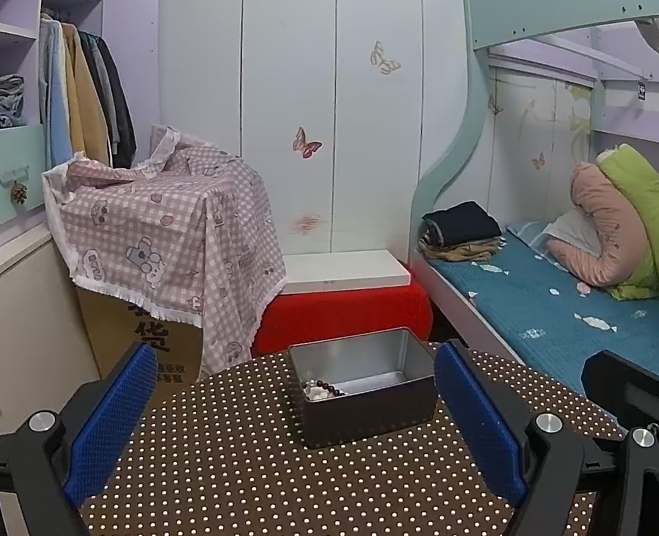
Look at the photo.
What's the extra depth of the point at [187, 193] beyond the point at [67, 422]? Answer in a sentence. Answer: The range offset of the point at [187, 193] beyond the point at [67, 422] is 78.4 cm.
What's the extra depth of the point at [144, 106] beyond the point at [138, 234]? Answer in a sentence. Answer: The range offset of the point at [144, 106] beyond the point at [138, 234] is 47.3 cm.
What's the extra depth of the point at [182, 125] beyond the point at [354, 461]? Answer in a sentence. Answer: The range offset of the point at [182, 125] beyond the point at [354, 461] is 110.4 cm.
